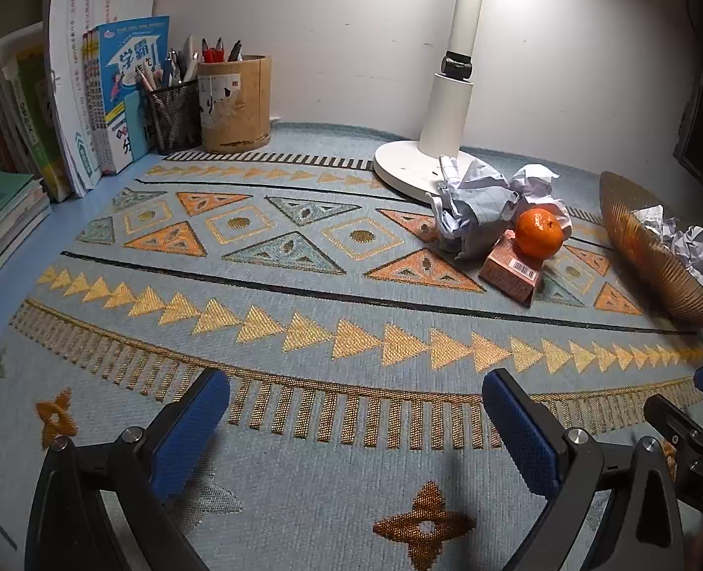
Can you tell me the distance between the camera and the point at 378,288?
196mm

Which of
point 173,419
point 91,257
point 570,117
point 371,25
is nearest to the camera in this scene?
point 173,419

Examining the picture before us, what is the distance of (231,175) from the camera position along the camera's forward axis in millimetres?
292

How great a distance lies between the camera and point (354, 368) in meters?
0.15

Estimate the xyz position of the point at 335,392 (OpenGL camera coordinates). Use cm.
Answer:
(-0.8, -5.2, -14.2)

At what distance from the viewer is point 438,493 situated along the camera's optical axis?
10.8 cm

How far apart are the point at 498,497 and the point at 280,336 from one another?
0.465 feet

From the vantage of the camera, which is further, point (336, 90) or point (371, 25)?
point (336, 90)

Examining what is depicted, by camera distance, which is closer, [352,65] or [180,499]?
[180,499]

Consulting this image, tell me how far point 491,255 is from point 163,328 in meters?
0.22

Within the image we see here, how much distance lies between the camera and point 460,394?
0.477 feet

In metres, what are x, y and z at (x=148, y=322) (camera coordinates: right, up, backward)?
(-0.125, -0.023, -0.157)

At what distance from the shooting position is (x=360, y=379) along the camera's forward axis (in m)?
0.15

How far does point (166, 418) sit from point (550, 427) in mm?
111

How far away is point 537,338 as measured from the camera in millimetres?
175

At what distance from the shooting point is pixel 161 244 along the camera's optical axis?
0.21 m

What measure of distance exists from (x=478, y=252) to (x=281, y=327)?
0.492 feet

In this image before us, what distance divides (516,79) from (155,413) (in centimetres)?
50.7

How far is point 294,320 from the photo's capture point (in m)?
0.17

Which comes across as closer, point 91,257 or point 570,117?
point 91,257

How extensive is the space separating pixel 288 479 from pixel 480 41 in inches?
18.70

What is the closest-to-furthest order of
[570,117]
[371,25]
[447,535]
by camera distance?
[447,535] < [371,25] < [570,117]

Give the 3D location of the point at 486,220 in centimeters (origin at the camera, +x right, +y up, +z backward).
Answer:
(9.1, 4.4, -18.9)
